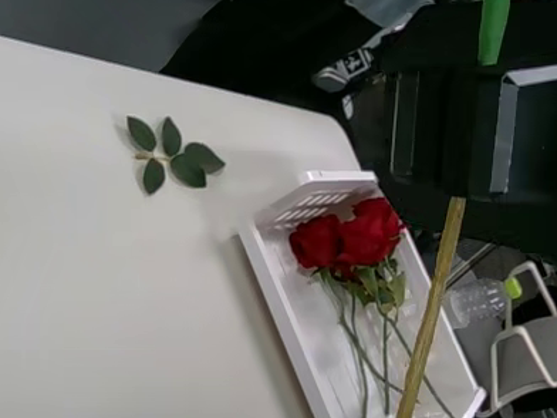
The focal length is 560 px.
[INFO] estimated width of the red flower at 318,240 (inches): 2.6
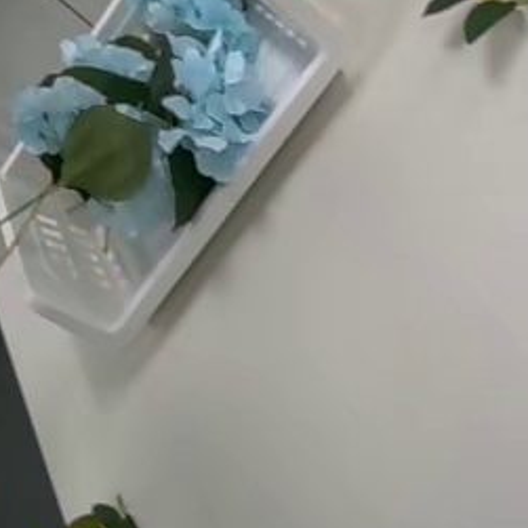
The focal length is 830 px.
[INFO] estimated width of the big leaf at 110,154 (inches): 3.0
